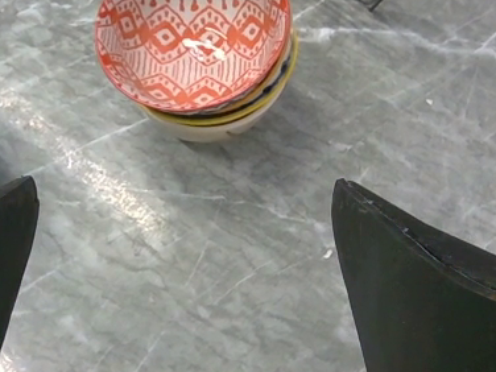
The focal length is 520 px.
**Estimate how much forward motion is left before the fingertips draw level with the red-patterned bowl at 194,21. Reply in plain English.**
I'd say 8.1 inches.

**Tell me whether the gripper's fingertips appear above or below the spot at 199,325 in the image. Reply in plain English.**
In the image, the gripper's fingertips are above the spot at 199,325.

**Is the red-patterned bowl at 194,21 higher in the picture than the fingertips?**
Yes.

